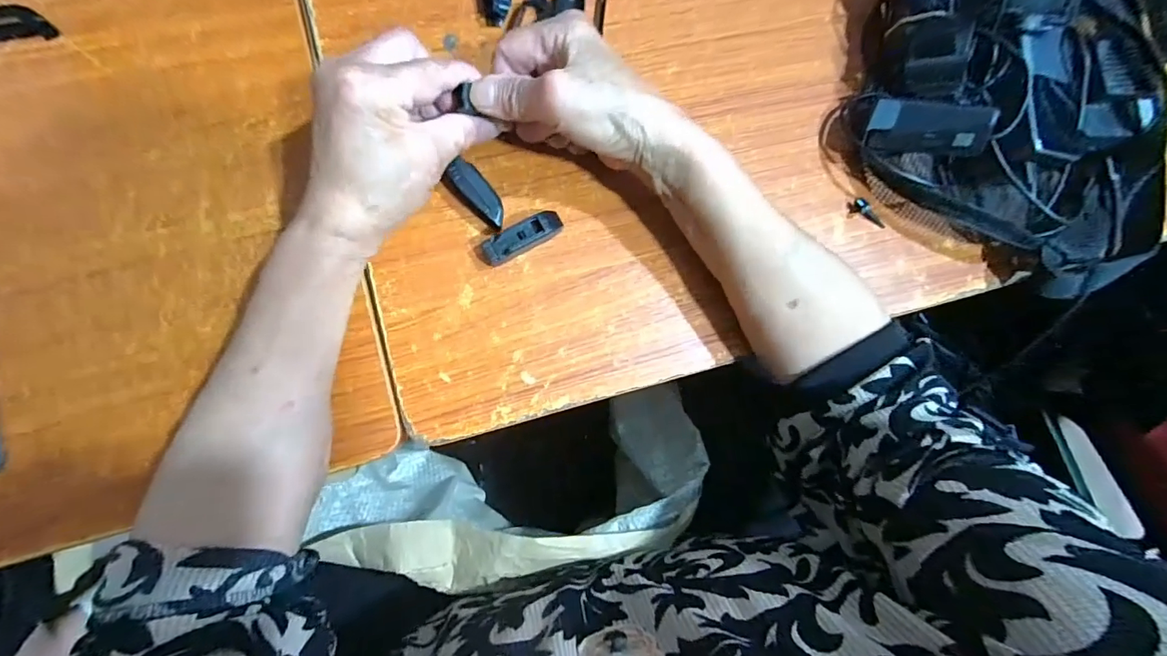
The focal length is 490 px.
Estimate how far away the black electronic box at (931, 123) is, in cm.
33.7
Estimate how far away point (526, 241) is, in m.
0.318
